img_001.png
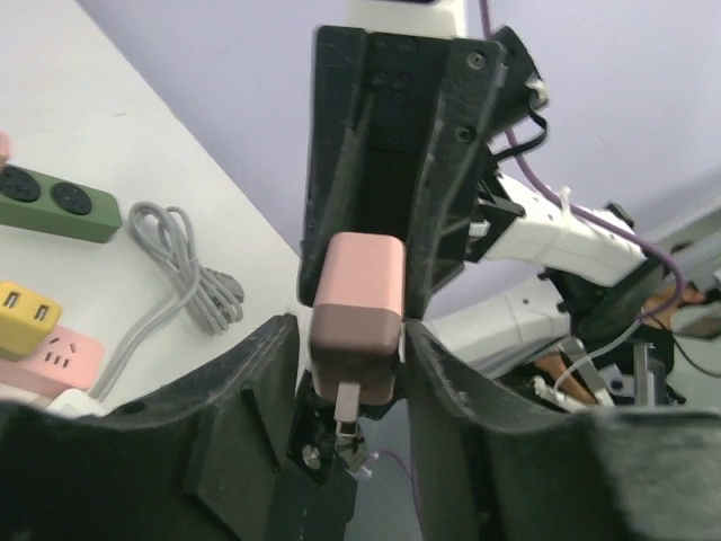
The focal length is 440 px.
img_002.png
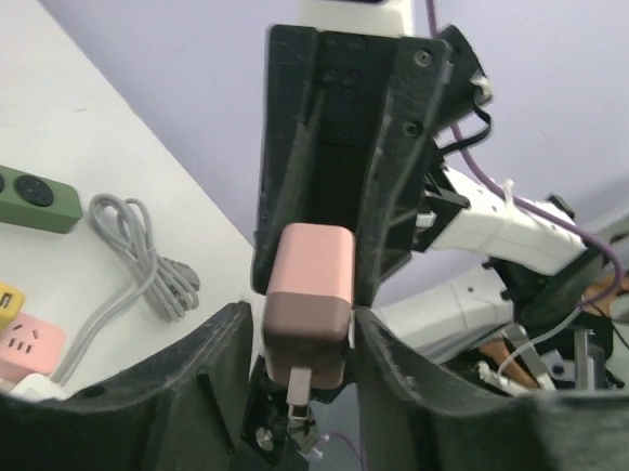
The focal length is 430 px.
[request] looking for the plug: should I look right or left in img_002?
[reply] Left
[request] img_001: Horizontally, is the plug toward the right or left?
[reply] Left
